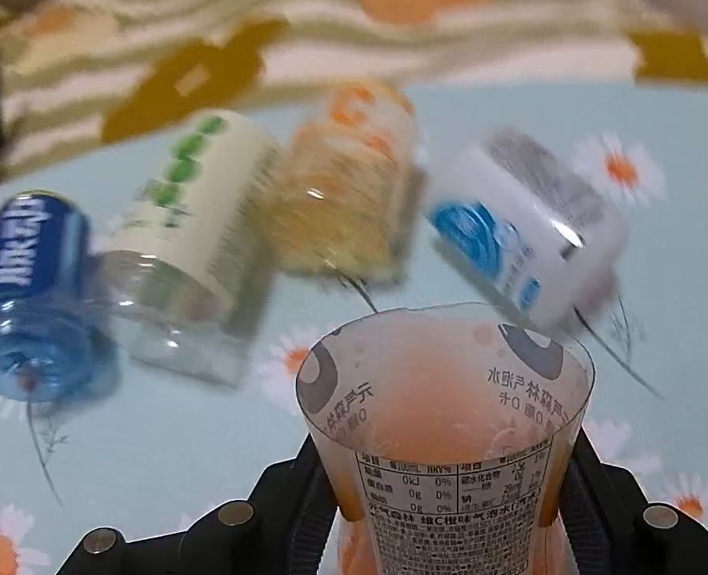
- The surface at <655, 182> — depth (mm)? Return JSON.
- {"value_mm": 251}
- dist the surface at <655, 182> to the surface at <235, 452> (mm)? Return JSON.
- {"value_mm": 279}
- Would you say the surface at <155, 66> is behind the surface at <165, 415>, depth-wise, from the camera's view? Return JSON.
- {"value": true}
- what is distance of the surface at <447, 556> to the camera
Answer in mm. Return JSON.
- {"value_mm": 75}
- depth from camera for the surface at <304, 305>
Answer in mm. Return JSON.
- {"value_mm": 227}
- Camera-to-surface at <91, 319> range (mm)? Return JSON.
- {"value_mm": 194}
